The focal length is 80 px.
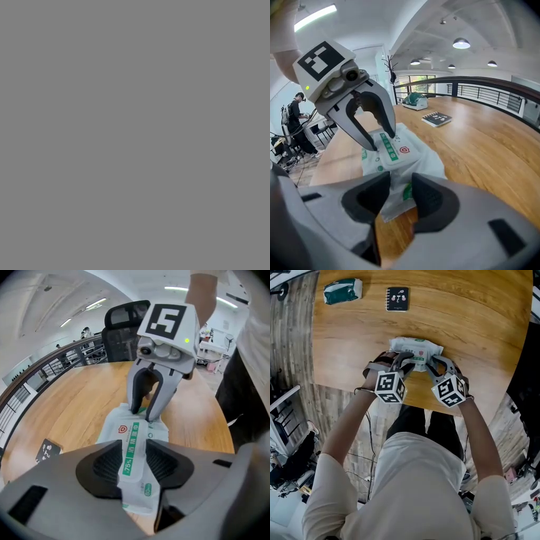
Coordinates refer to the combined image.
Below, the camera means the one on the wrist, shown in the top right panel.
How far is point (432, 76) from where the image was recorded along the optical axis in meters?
5.097

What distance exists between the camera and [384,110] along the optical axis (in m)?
0.133

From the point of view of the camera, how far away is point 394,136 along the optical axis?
143 mm

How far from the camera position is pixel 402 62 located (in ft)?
11.833

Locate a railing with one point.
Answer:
[489,87]

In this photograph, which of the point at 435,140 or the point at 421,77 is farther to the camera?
the point at 421,77

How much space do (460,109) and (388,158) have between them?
47.8cm

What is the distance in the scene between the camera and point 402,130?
187 millimetres

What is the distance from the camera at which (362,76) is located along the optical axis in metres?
0.105

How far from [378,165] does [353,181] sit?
0.058 metres

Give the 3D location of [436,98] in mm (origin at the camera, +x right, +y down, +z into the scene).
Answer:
(301, -348, 693)

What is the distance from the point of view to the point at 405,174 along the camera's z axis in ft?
0.374

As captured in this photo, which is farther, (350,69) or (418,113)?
(418,113)

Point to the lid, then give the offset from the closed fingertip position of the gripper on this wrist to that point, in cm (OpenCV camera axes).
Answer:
[394,150], offset (-0.7, -2.5, 3.1)

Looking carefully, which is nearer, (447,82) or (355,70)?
(355,70)

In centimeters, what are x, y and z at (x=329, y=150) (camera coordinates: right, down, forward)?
(-27.9, 5.7, 22.4)

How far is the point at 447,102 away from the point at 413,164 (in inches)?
23.33

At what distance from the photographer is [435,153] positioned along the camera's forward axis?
0.134m

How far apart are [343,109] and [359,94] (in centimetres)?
3.8
